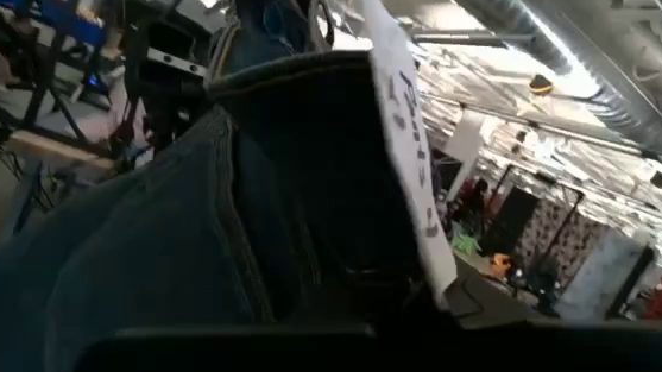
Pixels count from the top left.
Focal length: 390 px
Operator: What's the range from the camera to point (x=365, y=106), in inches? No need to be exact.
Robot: 3
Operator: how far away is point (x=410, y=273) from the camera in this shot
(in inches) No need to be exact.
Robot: 3
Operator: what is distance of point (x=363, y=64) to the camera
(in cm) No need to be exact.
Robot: 7
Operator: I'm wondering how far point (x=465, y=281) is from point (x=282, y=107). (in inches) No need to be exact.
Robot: 2
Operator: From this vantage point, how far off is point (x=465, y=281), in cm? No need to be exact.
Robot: 7
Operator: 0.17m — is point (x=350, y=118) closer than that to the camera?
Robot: Yes
